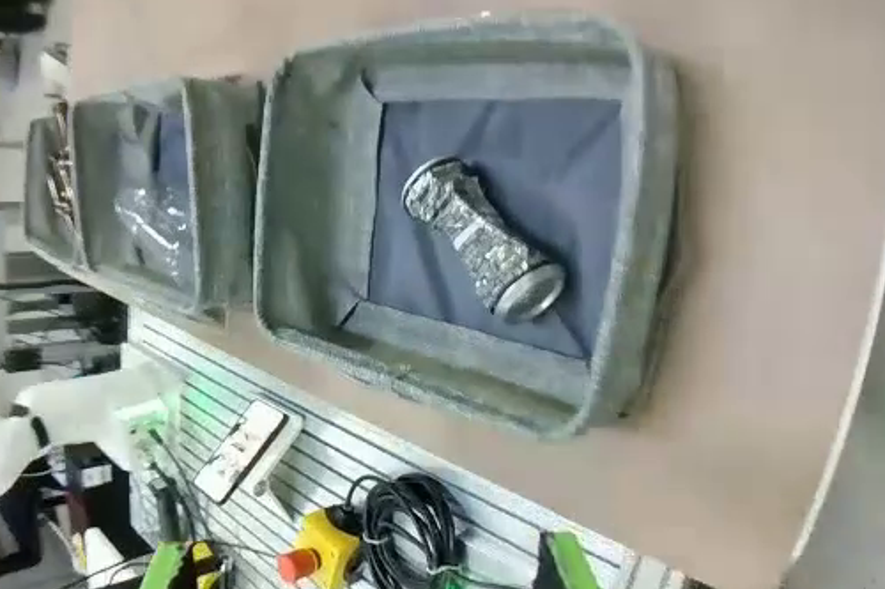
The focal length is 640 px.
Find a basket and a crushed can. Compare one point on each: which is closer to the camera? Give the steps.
Basket: at (319, 197), depth ≈ 49.9 cm
Crushed can: at (485, 236), depth ≈ 37.8 cm
Depths: 37.8 < 49.9
Closer to the camera: crushed can
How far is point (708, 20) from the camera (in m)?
0.289
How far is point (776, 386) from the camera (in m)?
0.297
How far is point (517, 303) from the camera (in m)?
0.367
